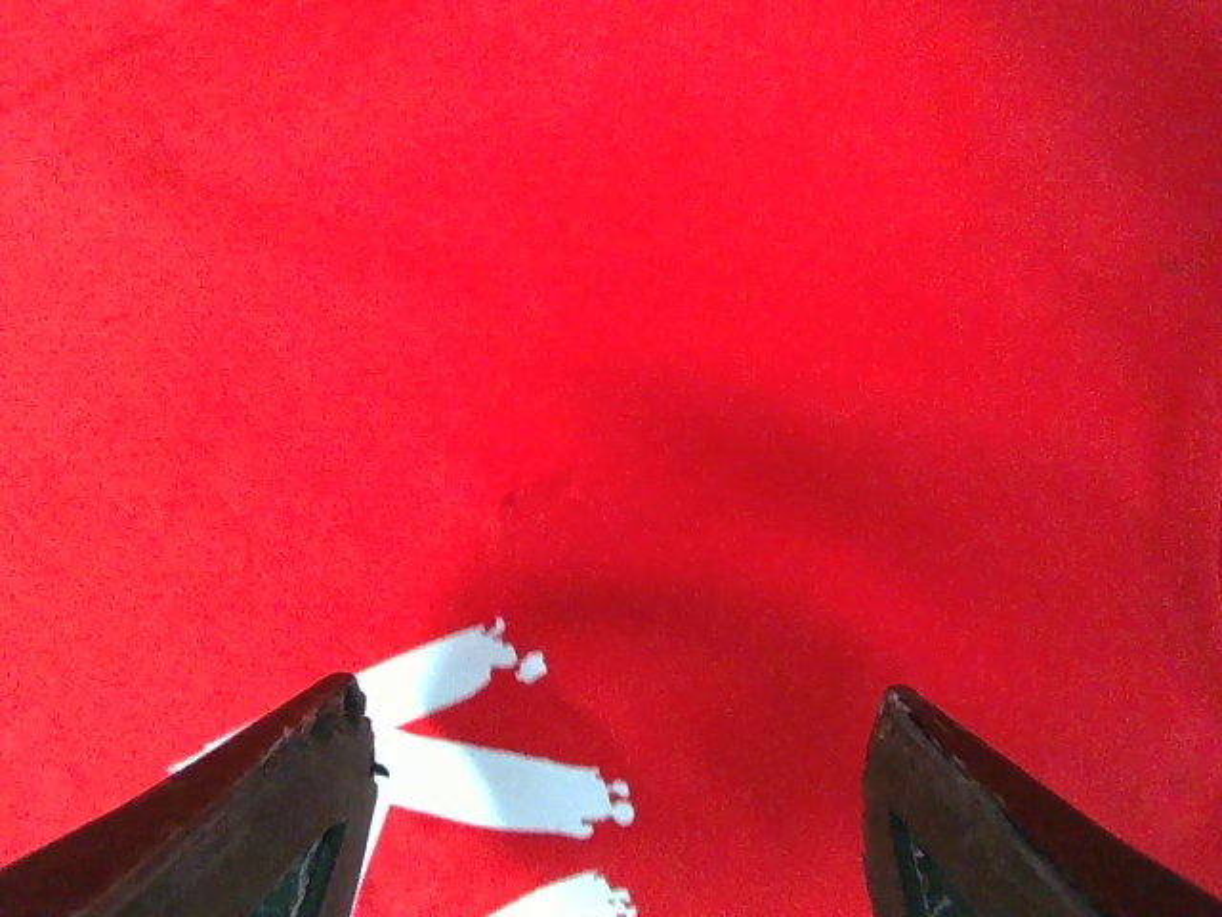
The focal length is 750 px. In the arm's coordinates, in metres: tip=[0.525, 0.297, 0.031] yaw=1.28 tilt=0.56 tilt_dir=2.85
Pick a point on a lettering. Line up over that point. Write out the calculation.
Lettering: at (478, 774)
Spot straight below the gripper: (622, 687)
Error right in the image ≈ -0.021 m
Error up in the image ≈ -0.013 m
Image right, in the arm's axes = (cos(yaw), sin(yaw)) = (cos(1.28), sin(1.28)) = (0.287, 0.958)
Image up, in the arm's axes = (-sin(yaw), cos(yaw)) = (-0.958, 0.287)
Move = error right · image right + error up · image up = -0.021 · (0.287, 0.958) + (-0.013) · (-0.958, 0.287) = (0.006, -0.024) m
Target = tip + move = (0.525, 0.297) + (0.006, -0.024) = (0.531, 0.273) m
Distance to move = √(0.006² + (-0.024)²) = 0.025 m
Lined up already (within 0.02 m)? 0.025 ≥ 0.02, so no
